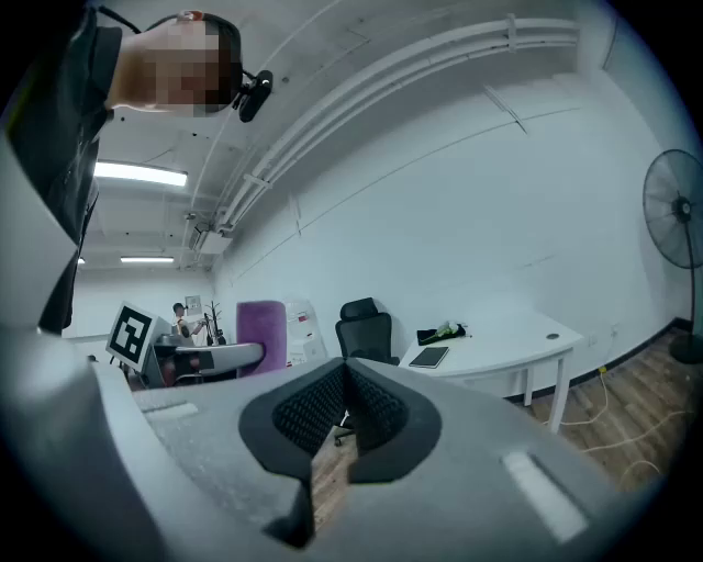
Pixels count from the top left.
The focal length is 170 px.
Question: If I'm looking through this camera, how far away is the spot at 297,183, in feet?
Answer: ~6.6 ft

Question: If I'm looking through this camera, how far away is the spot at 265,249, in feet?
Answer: ~8.0 ft

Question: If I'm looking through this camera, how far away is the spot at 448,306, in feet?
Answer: ~3.8 ft

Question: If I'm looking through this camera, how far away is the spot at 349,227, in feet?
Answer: ~5.3 ft

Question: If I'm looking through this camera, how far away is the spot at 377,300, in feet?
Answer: ~4.8 ft

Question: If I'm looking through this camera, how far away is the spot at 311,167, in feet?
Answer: ~6.1 ft

